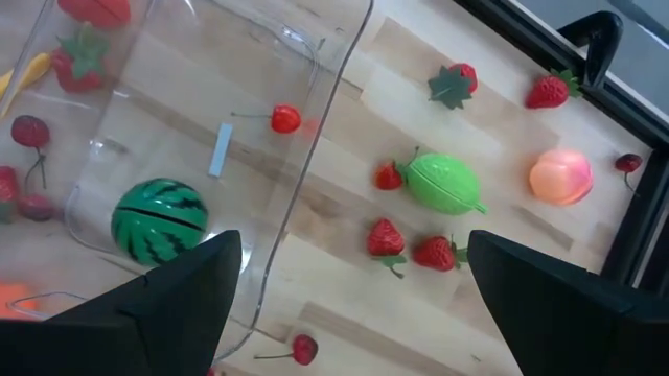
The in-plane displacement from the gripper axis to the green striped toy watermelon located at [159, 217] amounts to 13.0 cm left and 4.6 cm down.
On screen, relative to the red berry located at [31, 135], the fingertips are lower.
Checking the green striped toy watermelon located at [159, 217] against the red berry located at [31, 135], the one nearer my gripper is the green striped toy watermelon.
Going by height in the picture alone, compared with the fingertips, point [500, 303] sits lower.
